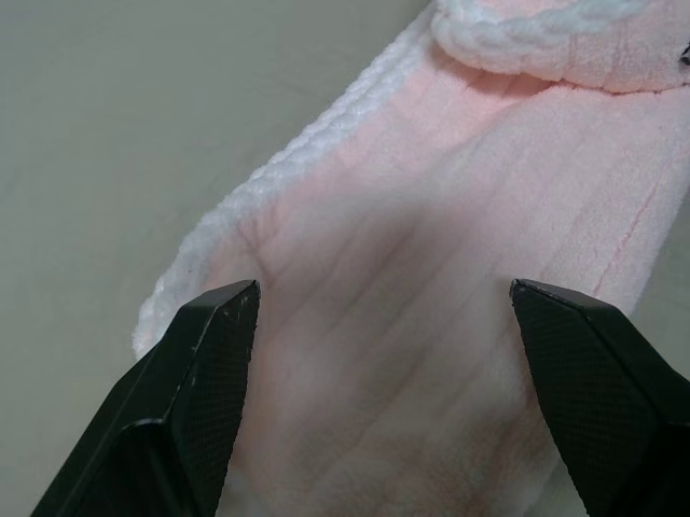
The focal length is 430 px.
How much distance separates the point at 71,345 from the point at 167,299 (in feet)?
0.174

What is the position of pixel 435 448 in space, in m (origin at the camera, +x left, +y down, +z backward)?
(-0.018, 0.039, -0.086)

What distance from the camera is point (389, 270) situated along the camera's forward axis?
0.111m

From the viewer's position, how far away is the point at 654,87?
0.397 feet

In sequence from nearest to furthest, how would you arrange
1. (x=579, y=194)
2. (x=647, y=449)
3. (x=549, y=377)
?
(x=647, y=449)
(x=549, y=377)
(x=579, y=194)

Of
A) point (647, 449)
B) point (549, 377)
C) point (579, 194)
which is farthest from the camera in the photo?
point (579, 194)

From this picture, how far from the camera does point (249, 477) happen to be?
0.301 feet

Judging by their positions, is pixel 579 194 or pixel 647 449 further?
pixel 579 194

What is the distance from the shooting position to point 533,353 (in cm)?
8.9

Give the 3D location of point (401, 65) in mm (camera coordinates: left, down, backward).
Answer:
(-20, -70, -152)

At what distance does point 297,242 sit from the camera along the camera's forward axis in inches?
4.75

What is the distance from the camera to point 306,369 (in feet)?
0.332

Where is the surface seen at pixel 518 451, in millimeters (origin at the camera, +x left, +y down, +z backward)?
(-35, 39, -85)

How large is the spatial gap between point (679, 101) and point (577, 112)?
0.027 meters

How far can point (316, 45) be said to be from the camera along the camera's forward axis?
20.2 cm

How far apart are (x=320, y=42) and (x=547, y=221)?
0.480 feet

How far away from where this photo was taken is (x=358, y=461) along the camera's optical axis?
8.7cm

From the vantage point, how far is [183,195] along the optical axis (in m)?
0.165

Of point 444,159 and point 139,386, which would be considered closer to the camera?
point 139,386

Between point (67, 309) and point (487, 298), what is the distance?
0.139 metres

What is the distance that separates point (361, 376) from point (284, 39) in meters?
0.179
